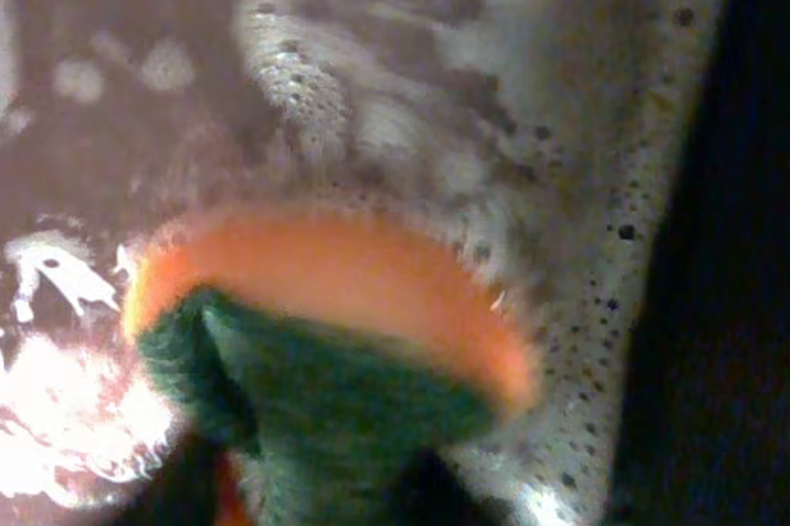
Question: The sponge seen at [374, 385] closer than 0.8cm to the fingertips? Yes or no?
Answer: no

